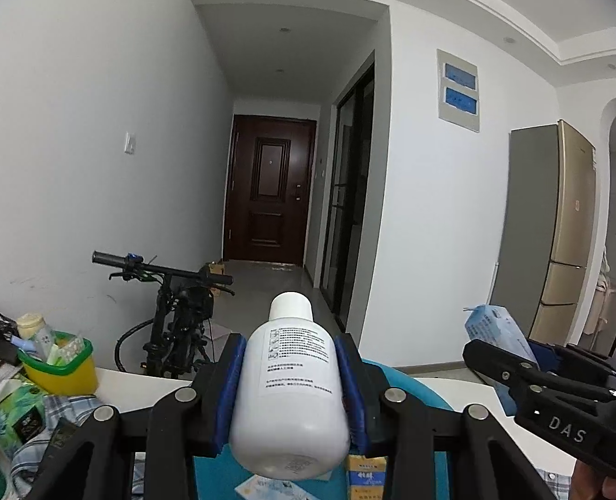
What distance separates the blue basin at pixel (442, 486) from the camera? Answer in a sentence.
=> The distance from the camera to the blue basin at pixel (442, 486) is 7.7 in.
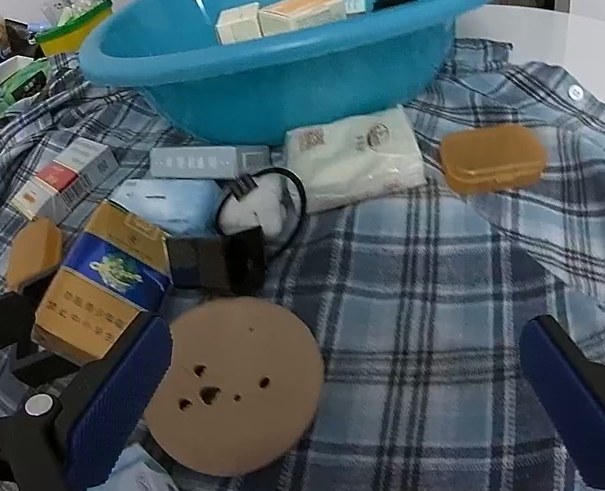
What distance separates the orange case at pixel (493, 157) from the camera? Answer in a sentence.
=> The distance from the camera to the orange case at pixel (493, 157) is 8.3 in.
